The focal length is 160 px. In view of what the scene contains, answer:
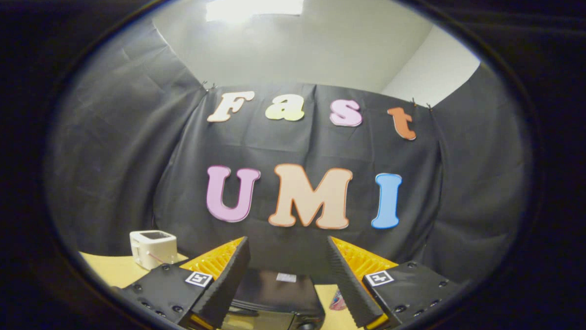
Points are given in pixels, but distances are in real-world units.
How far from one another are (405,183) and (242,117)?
1013 millimetres

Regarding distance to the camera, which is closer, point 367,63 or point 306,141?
point 306,141

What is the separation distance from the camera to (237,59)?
5.403 feet

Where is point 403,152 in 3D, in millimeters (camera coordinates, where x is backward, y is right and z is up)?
(-728, 602, 88)

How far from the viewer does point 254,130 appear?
2.830 ft

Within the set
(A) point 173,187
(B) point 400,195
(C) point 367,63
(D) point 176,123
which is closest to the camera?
(B) point 400,195

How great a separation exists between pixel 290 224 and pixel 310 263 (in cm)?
22.8

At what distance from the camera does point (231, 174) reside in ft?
2.479

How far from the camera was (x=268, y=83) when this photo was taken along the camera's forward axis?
107.5cm

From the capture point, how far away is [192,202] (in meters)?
0.706

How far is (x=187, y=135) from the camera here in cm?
86.4

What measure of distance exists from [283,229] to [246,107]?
85.2 cm

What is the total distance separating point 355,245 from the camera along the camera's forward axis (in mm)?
588

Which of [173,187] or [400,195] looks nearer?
[400,195]

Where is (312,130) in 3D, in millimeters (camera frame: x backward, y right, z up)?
(-835, 104, 214)

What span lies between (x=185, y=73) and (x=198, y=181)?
0.969 meters

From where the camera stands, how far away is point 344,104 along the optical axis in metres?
0.905

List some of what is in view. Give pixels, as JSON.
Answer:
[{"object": "black toaster oven", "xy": [274, 306]}, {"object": "dark cloth wall", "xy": [122, 153]}, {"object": "knob", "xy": [308, 327]}, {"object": "worktop", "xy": [116, 269]}, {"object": "small white box-shaped appliance", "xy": [153, 248]}]
